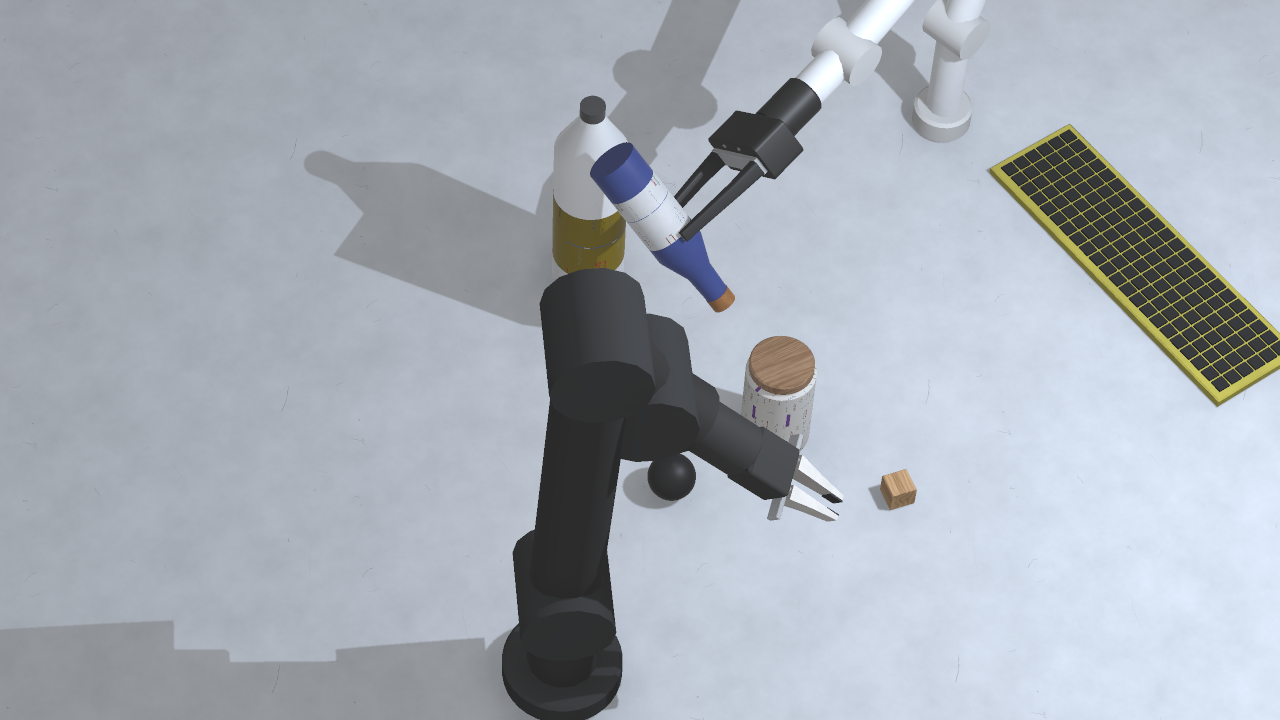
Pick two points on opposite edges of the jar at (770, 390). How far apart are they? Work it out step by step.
True size ≈ 8.0 cm
Edge pixels: (744, 387), (813, 396)
Apparent size = √((813 − 744)² + (396 − 387)²) = 70 px
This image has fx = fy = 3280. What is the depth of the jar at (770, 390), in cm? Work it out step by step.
Depth = focal length × true size ÷ apparent size = 3280 × 8.0 ÷ 70 = 374.9 cm
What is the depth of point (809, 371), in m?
3.752
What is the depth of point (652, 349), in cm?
322.3
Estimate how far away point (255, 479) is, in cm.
381.8
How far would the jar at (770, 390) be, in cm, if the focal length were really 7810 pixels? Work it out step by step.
Depth = focal length × true size ÷ apparent size = 7810 × 8.0 ÷ 70 = 892.6 cm
